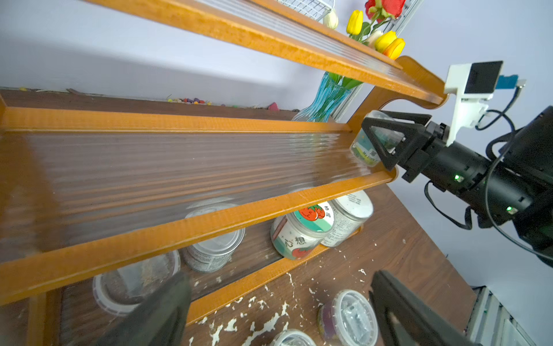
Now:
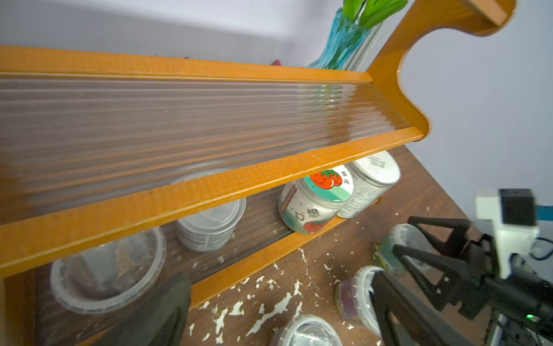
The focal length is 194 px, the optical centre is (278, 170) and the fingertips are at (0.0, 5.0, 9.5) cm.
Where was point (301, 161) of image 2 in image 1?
[291, 199]
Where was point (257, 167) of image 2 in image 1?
[258, 203]
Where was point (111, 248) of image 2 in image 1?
[139, 263]
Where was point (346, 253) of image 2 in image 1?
[329, 279]
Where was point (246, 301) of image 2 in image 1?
[239, 319]
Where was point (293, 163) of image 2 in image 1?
[285, 200]
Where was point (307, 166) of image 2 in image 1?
[296, 203]
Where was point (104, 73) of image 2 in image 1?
[148, 129]
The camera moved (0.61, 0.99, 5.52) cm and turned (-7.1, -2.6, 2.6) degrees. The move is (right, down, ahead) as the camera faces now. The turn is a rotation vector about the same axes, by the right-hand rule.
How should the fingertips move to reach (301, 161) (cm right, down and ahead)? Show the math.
Same point in image 1: (291, 199)
Lens distortion: small, but non-square pixels can throw off triangulation
Depth by eye ≈ 17.3 cm
Right of the camera = (x - centre x) × depth / focal length = (301 - 278) × 17.3 / 194 = 2.1 cm
Down from the camera = (y - centre y) × depth / focal length = (161 - 170) × 17.3 / 194 = -0.8 cm
From the fingertips = (right, down, depth) - fingertips = (2.1, -0.8, 17.3) - (0.0, 5.0, 9.5) = (2.1, -5.8, 7.8) cm
If I closed now, would that point be between the fingertips? no
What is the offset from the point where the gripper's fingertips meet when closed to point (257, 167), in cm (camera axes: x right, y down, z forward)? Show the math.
Same point in image 1: (258, 203)
Lens distortion: small, but non-square pixels can throw off triangulation
Depth by eye ≈ 15.2 cm
Right of the camera = (x - centre x) × depth / focal length = (257 - 278) × 15.2 / 194 = -1.6 cm
Down from the camera = (y - centre y) × depth / focal length = (167 - 170) × 15.2 / 194 = -0.2 cm
From the fingertips = (right, down, depth) - fingertips = (-1.6, -0.2, 15.2) - (0.0, 5.0, 9.5) = (-1.6, -5.2, 5.7) cm
If I closed now, would that point be between the fingertips? no
